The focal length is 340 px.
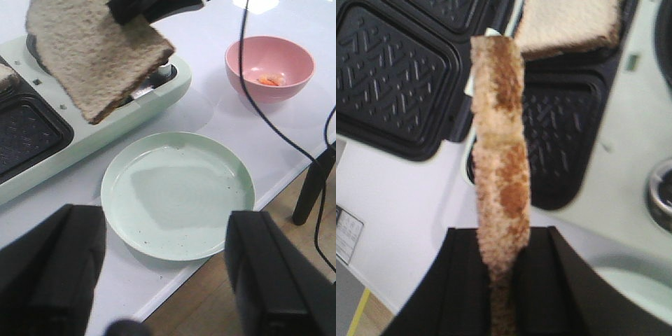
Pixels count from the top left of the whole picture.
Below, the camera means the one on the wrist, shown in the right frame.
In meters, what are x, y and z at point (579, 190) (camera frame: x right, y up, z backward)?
(0.059, -0.018, -0.275)

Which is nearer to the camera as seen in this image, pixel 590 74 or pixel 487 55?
pixel 487 55

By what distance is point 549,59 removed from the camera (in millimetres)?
337

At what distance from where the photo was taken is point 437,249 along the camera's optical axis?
443mm

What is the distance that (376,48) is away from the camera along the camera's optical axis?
1.017ft

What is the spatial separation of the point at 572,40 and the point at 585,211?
0.493 ft

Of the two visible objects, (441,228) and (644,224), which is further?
(441,228)

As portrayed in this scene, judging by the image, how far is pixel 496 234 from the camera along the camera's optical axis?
0.339 feet

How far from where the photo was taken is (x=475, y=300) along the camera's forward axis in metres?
0.09

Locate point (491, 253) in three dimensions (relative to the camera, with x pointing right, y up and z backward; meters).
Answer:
(-0.004, -0.026, -0.104)

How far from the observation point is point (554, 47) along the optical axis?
32.3 cm

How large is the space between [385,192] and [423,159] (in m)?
0.24

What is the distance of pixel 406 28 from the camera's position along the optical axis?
0.32 metres

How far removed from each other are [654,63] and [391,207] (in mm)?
417

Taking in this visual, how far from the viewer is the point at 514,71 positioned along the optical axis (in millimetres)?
104

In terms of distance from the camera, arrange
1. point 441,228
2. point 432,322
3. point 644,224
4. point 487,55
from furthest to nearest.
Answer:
1. point 441,228
2. point 644,224
3. point 487,55
4. point 432,322

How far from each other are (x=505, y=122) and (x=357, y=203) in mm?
568

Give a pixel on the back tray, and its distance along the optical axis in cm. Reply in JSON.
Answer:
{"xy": [564, 140], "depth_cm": 30.1}
